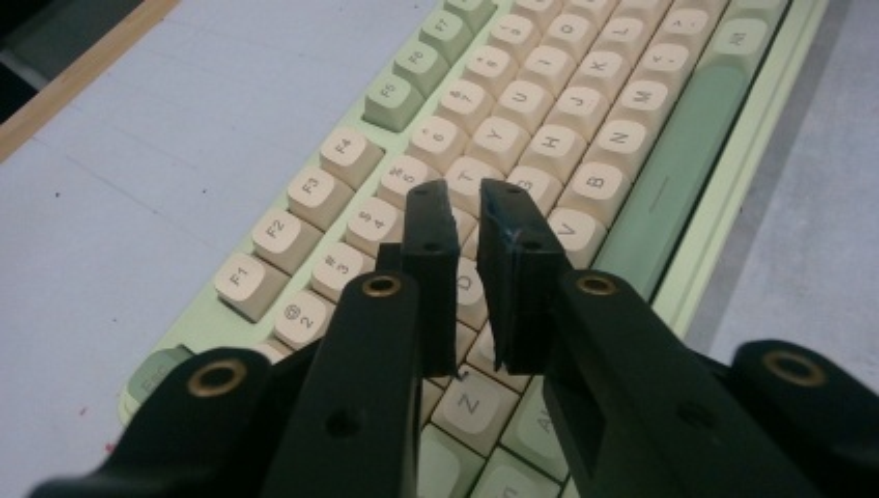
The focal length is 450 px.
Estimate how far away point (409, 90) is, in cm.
16.8
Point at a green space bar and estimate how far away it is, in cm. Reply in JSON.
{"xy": [654, 214], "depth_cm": 12.9}
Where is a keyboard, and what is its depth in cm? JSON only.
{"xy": [596, 100], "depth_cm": 15.2}
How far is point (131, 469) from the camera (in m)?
0.048
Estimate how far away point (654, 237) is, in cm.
12.6
